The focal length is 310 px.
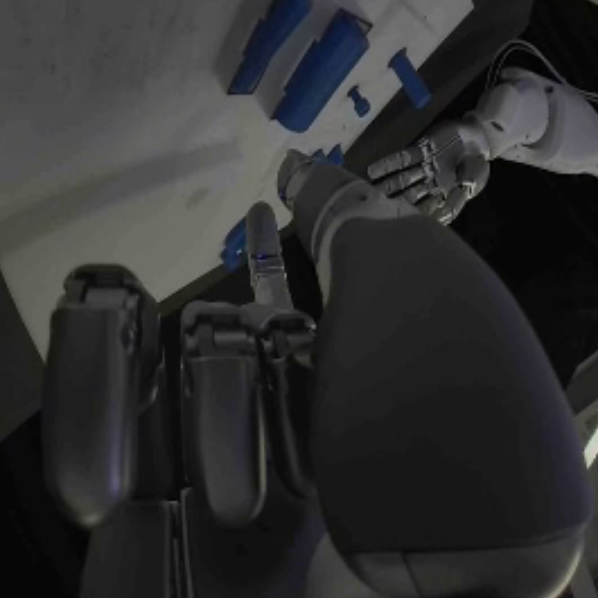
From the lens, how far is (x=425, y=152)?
0.359 meters

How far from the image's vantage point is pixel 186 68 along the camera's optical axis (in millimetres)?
120

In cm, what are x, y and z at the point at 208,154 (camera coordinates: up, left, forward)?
(7.4, 6.0, 18.4)

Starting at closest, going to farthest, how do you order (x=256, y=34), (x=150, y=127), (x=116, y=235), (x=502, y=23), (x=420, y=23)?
(x=256, y=34), (x=150, y=127), (x=116, y=235), (x=420, y=23), (x=502, y=23)

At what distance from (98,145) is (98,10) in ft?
0.185

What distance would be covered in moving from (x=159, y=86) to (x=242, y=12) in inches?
1.84

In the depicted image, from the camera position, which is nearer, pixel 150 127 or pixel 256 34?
pixel 256 34

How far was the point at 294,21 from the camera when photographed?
0.346ft

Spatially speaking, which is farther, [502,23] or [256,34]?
[502,23]

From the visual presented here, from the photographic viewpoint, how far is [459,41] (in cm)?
30.2

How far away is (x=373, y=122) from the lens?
383 millimetres

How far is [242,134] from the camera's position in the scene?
0.652 ft

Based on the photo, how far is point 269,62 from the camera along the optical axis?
12.9cm

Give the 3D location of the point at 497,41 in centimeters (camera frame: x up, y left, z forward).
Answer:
(38.9, -36.6, 40.4)

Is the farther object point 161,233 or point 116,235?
point 161,233

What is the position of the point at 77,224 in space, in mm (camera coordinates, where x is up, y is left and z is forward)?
(28, 113, 130)

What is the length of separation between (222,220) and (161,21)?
0.209m

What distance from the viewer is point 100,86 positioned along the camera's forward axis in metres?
0.095

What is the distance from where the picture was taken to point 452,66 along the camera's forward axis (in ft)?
1.247

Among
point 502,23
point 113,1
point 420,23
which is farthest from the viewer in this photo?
point 502,23

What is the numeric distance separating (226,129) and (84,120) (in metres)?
0.097

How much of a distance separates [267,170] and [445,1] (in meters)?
0.213

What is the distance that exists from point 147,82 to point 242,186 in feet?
0.523
